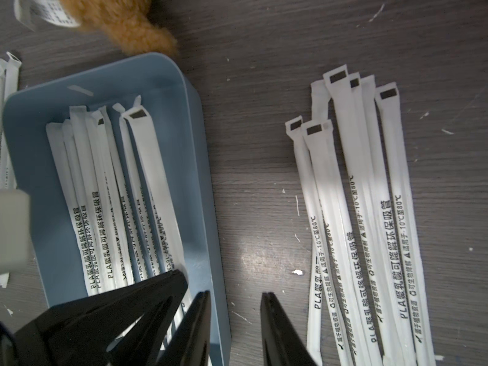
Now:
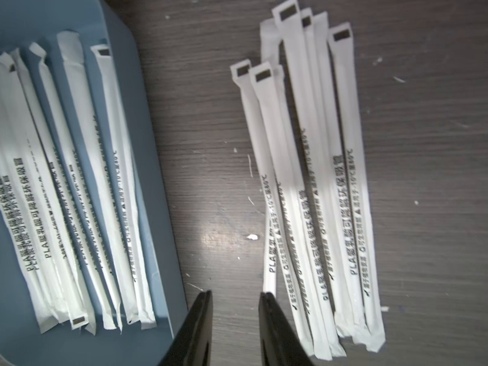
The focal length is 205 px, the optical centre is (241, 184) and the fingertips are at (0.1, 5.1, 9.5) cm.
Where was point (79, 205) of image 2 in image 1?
[142, 234]
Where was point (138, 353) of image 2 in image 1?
out of view
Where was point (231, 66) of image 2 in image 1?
[286, 122]
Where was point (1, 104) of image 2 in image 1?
[89, 148]
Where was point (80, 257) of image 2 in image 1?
[138, 279]
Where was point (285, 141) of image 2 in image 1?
[334, 186]
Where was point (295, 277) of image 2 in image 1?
[341, 316]
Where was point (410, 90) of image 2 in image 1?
[459, 141]
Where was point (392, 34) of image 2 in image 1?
[439, 92]
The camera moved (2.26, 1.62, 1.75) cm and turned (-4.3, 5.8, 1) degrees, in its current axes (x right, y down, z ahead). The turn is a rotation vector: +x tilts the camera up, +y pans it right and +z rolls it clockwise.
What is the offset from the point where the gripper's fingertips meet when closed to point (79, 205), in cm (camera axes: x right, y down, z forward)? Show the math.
In image 1: (142, 234)
Lens distortion: small
Without the rotation = (142, 234) rotated by (4.3, -5.8, -1) degrees = (118, 222)
Disparity in x = 118 - 79 = 39 px
Pixels from centre = 118 - 241 = -123 px
Depth = (focal length * move right - pixels from centre * move ahead) / disparity = (205 * 2.26 - (-123) * 1.75) / 39 = (463.3 - (-215.25)) / 39 = 678.55 / 39 = 17.4 cm
Right of the camera = (x - centre x) * depth / focal length = (79 - 241) * 17.4 / 205 = -13.8 cm
Down from the camera = (y - centre y) * depth / focal length = (205 - 184) * 17.4 / 205 = 1.8 cm
From the fingertips = (right, down, depth) - fingertips = (-13.8, 1.8, 17.4) - (0.1, 5.1, 9.5) = (-13.9, -3.3, 7.9) cm
If I closed now, would that point be between the fingertips? no
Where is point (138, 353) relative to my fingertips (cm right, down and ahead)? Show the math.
In image 1: out of view, so can't triangulate
Depth by eye ≈ 18.7 cm
Right of the camera ≈ -9.4 cm
Down from the camera ≈ 14.4 cm
From the fingertips = (right, down, depth) - fingertips = (-9.4, 14.4, 18.7) - (0.1, 5.1, 9.5) = (-9.5, 9.3, 9.2) cm
If I closed now, would that point be between the fingertips? no
